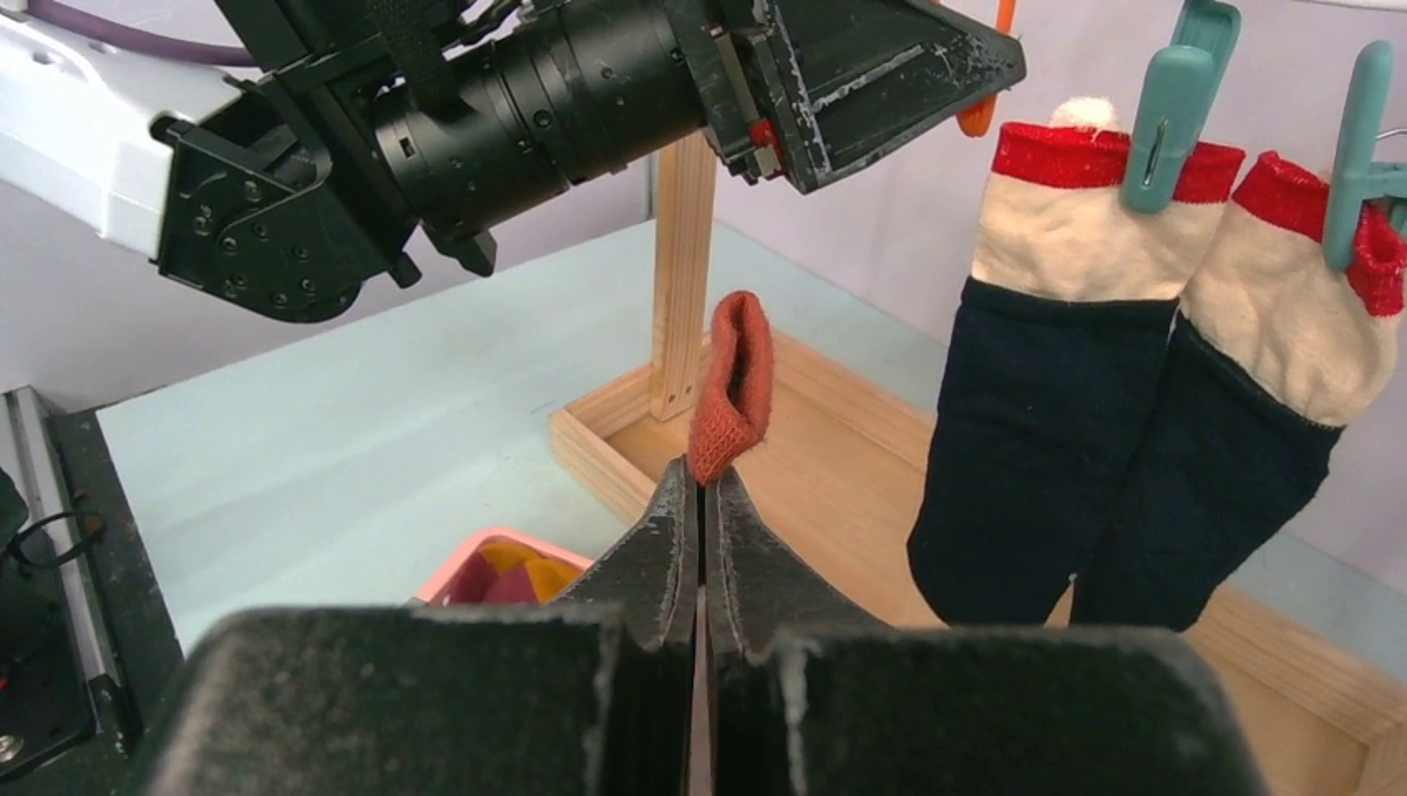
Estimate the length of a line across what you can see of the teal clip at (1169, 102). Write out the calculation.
Physical size ≈ 1.9 cm
Endpoints: (1142, 92), (1207, 117)
Size in pixels = √((1207 - 1142)² + (117 - 92)²) = 70 px
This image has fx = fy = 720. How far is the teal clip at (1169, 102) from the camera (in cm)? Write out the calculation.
Depth = focal length · physical size / size in pixels = 720 · 1.9 / 70 = 19.5 cm
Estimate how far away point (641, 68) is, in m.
0.23
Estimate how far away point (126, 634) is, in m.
0.48
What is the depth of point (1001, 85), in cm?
23.5
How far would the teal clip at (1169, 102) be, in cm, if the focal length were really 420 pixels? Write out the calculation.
Depth = focal length · physical size / size in pixels = 420 · 1.9 / 70 = 11.4 cm
